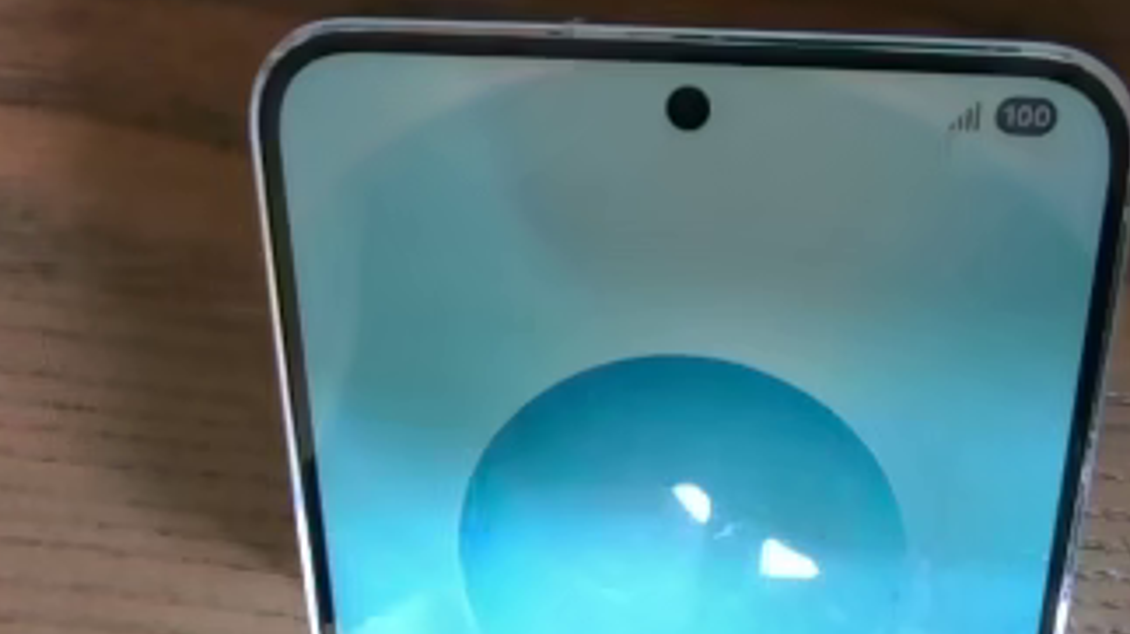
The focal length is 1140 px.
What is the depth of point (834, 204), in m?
0.09
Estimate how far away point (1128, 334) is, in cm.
10.2
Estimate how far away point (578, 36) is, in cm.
9.0
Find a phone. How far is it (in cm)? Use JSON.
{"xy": [694, 271], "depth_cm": 9.1}
